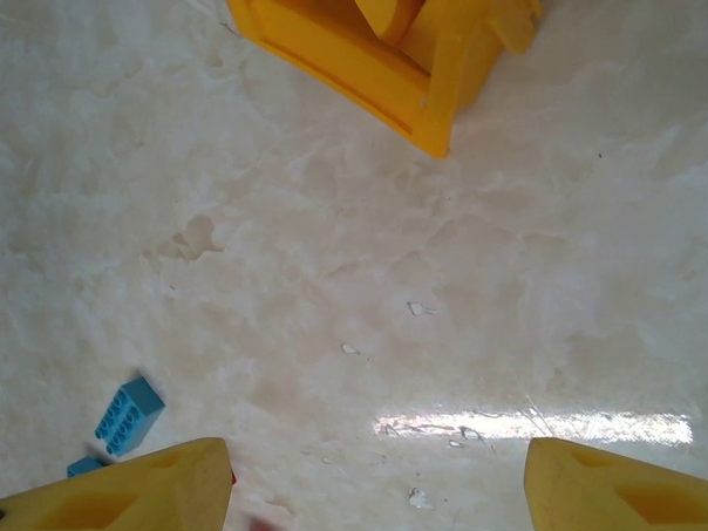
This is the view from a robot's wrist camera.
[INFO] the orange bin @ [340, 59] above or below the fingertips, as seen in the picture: above
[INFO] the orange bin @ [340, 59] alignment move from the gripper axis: 0.6 inches left and 2.9 inches up
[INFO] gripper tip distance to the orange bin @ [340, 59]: 6.3 inches
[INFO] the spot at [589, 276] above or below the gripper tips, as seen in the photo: above
